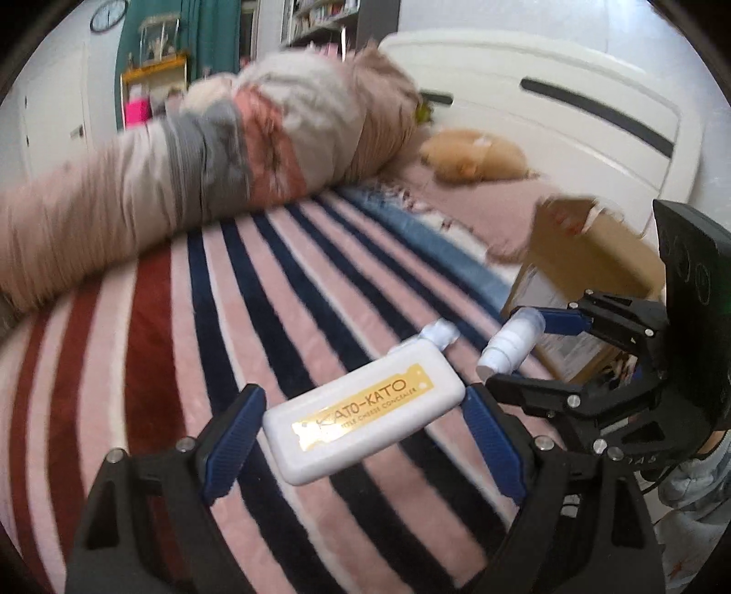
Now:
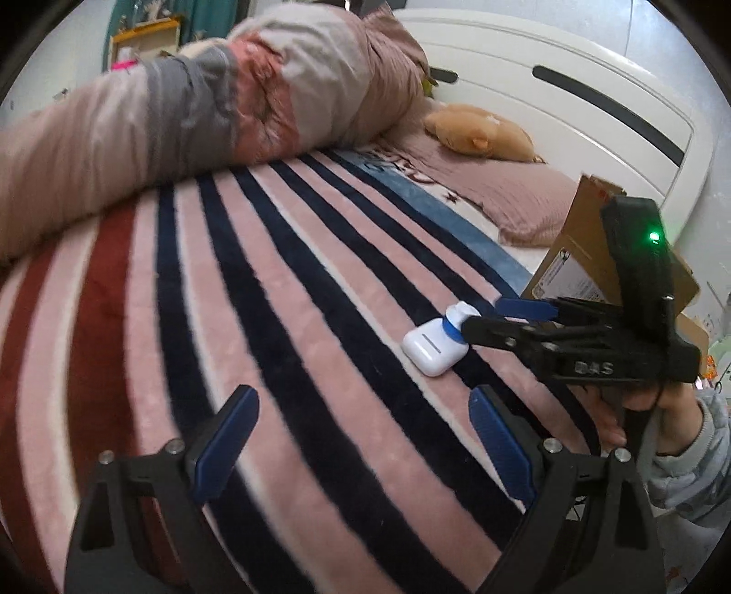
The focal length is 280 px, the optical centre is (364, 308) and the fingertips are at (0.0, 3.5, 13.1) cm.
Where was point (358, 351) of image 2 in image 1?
[353, 365]
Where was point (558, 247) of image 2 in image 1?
[527, 263]
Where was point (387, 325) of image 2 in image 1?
[377, 344]
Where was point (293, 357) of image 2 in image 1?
[302, 371]
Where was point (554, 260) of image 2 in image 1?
[525, 275]
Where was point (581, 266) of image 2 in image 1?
[549, 278]
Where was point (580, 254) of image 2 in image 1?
[546, 267]
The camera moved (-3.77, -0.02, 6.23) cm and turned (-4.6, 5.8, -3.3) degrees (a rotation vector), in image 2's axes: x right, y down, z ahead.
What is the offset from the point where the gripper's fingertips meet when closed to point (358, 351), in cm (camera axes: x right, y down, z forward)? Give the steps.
Same point in image 1: (353, 365)
Lens distortion: small
With the camera's turn undone = (353, 365) rotated by (4.6, -5.8, 3.3) degrees = (322, 341)
Disparity in x = 322 - 358 = -36 px
Pixels from centre = 322 - 364 = -42 px
Depth = (focal length * move right - pixels from centre * move ahead) / disparity = (280 * (-3.77) - (-42) * 6.23) / (-36) = (-1055.6 - (-261.66)) / (-36) = -793.94 / (-36) = 22.1 cm
Right of the camera = (x - centre x) * depth / focal length = (358 - 364) * 22.1 / 280 = -0.5 cm
Down from the camera = (y - centre y) * depth / focal length = (351 - 308) * 22.1 / 280 = 3.4 cm
Offset = (right, down, depth) - fingertips = (-0.5, 3.4, 22.1) - (0.0, 3.5, 13.1) = (-0.5, -0.1, 9.0) cm
Between the fingers? no
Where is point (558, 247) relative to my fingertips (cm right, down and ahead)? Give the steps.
Same point in image 1: (527, 263)
Lens distortion: too large to triangulate
Depth by eye: about 23.6 cm
Right of the camera: about 20.3 cm
Down from the camera: about -6.4 cm
Offset = (right, down, depth) - fingertips = (20.3, -6.4, 23.6) - (0.0, 3.5, 13.1) = (20.3, -9.9, 10.5) cm
Between the fingers? no
